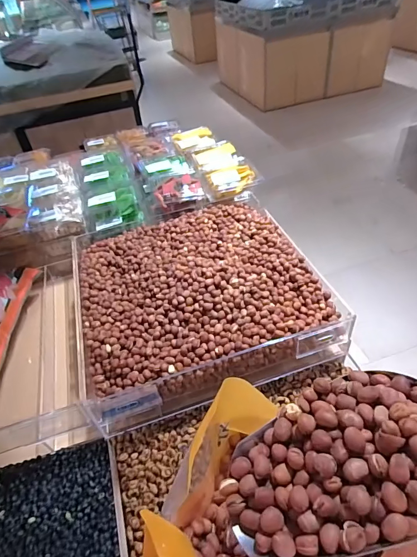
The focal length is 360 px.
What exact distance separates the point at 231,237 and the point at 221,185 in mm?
157

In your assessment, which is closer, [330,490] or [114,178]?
[330,490]

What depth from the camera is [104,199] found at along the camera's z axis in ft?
2.495

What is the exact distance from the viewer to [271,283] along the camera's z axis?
1.927 feet

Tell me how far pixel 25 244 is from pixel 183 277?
404mm

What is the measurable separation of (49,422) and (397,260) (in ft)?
6.920

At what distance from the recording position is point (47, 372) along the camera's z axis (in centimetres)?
60.2

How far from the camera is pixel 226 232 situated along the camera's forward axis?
2.300 ft

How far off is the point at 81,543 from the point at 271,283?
1.420 ft

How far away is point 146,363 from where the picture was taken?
0.511m

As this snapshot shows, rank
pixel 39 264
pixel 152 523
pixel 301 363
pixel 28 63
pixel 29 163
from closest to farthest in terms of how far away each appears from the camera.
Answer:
1. pixel 152 523
2. pixel 301 363
3. pixel 39 264
4. pixel 29 163
5. pixel 28 63

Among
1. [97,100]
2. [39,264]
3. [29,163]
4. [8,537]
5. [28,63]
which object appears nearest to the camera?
[8,537]

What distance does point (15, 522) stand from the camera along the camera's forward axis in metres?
0.453

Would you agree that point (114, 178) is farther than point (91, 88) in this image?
No

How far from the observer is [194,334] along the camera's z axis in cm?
53.7

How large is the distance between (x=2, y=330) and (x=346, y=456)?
0.560 metres

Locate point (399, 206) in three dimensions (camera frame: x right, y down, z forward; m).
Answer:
(1.280, -0.484, 2.400)

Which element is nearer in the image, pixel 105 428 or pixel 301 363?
pixel 105 428

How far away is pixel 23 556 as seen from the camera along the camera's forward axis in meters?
0.422

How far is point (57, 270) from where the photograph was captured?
2.592 ft

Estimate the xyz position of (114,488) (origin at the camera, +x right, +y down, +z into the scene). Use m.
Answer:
(-0.127, 0.282, 0.482)

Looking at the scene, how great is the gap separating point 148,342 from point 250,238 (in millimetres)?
286

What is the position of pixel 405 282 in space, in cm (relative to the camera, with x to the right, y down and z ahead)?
(111.0, 2.4, 202.3)
